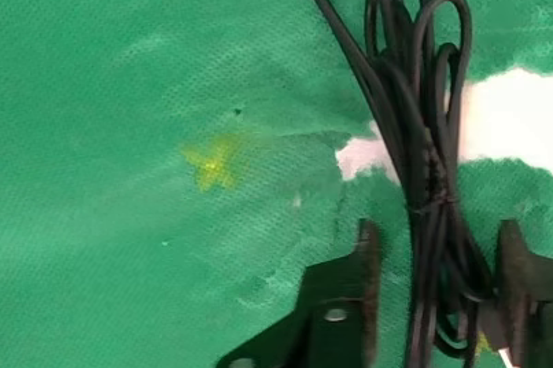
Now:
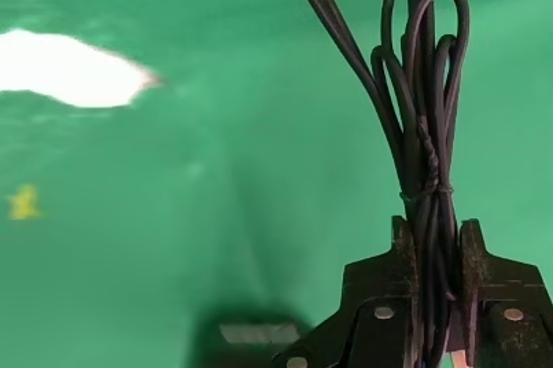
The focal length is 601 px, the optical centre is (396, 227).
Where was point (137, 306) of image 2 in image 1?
out of view
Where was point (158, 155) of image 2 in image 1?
out of view
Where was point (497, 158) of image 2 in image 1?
out of view
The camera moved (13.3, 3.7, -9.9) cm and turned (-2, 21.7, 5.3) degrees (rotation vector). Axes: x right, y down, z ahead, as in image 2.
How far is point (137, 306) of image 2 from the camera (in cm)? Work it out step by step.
In image 1: out of view, so can't triangulate
Depth ≈ 30.4 cm
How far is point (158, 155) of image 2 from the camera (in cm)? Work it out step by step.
In image 1: out of view, so can't triangulate
Depth ≈ 29.6 cm
